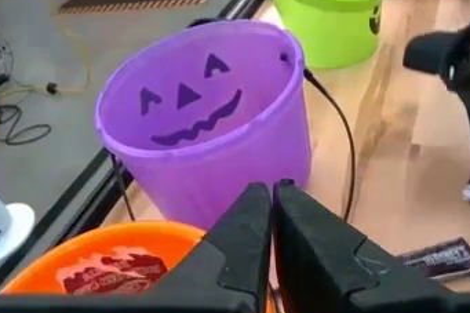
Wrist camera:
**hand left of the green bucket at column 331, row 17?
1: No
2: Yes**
2: Yes

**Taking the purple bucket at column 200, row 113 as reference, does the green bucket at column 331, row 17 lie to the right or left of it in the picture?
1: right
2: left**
1: right

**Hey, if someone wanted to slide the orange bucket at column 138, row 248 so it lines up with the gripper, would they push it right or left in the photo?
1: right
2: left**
1: right

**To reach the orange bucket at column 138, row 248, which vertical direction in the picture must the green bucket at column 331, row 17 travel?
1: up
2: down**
2: down

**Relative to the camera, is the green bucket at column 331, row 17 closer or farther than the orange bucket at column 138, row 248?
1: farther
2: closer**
1: farther

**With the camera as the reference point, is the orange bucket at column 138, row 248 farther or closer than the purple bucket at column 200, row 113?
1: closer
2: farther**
1: closer

